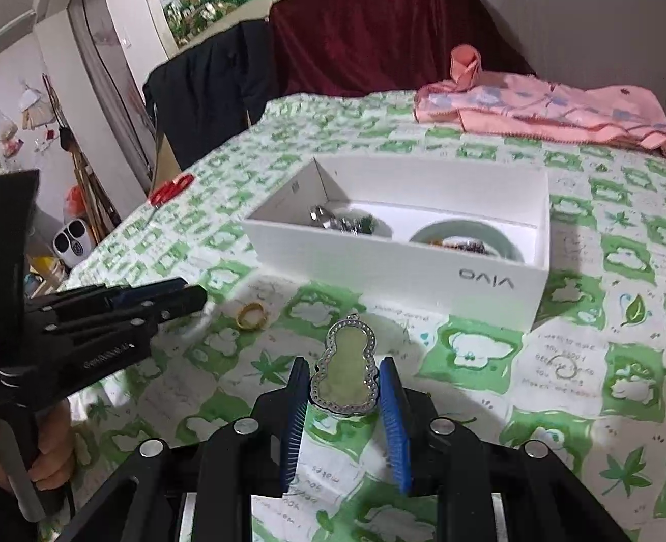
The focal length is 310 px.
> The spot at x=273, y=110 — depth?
67.4 centimeters.
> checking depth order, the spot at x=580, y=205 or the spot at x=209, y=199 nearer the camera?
The spot at x=580, y=205.
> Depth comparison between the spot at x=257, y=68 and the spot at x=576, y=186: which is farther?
The spot at x=257, y=68.
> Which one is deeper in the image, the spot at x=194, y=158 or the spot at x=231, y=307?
The spot at x=194, y=158.
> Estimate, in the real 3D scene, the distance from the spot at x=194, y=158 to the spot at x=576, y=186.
104.9 centimeters.
